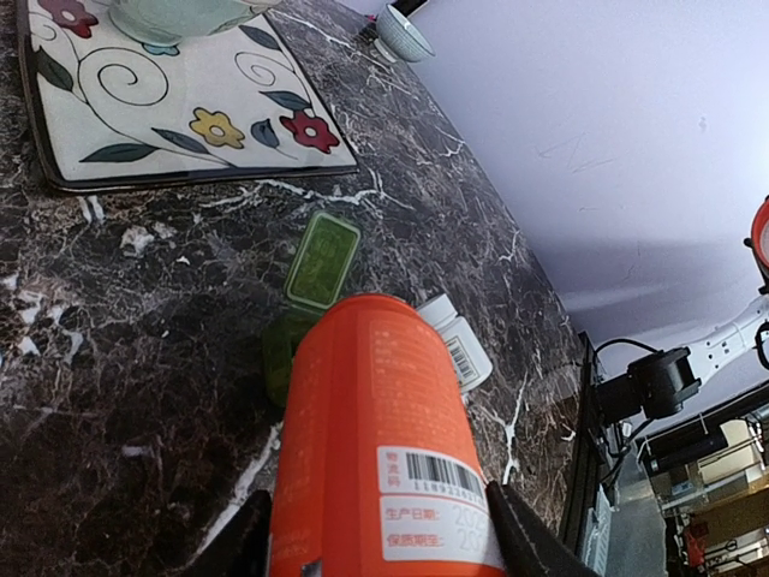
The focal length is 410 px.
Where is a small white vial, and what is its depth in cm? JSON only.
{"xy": [474, 367], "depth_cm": 24.2}
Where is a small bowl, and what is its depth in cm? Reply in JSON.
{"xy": [399, 41], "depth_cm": 52.7}
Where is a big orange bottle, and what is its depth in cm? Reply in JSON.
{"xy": [380, 498], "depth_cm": 6.8}
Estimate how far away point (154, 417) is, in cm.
12.3
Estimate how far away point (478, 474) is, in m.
0.09
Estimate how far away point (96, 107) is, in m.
0.14
